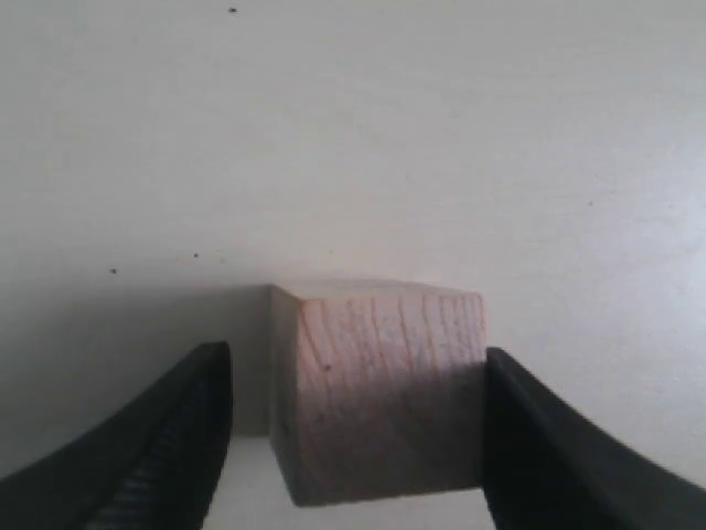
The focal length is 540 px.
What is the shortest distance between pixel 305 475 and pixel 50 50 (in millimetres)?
109

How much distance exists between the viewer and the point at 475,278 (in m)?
0.16

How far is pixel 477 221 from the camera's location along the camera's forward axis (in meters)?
0.16

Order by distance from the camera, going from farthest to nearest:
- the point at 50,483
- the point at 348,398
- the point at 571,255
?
the point at 571,255 > the point at 348,398 > the point at 50,483

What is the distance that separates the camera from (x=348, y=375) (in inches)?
3.67

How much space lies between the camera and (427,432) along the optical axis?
9.7 centimetres

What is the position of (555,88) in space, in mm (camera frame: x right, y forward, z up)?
(61, 164, 45)

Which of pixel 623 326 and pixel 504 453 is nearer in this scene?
pixel 504 453

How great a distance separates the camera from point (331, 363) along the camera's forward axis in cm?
9.2

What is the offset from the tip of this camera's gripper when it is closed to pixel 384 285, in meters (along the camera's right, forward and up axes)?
(0.006, 0.007, 0.021)

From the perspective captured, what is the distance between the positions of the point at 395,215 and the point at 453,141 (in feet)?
0.09

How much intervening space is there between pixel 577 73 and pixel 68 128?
0.14m

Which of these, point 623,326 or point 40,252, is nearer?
point 40,252

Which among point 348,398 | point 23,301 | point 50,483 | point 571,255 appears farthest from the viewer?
point 571,255

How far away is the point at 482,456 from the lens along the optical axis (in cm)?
11.0

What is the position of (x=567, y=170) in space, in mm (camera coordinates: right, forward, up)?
(65, 165, 21)

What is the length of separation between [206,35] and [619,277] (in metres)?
0.14

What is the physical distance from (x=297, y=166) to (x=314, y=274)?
0.03 meters

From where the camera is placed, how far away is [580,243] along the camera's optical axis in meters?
0.17

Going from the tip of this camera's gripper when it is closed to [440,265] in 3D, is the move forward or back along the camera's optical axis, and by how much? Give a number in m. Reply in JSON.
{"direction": "forward", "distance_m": 0.033}

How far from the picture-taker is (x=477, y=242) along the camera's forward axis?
0.512ft

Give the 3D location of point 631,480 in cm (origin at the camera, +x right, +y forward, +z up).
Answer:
(3.6, 7.0, -3.1)

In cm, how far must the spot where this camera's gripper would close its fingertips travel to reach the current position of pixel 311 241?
4.1

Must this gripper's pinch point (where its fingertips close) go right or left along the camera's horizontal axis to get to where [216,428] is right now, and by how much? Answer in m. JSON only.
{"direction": "left", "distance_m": 0.028}

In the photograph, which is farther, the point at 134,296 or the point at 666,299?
the point at 666,299

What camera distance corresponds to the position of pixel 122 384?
0.13 meters
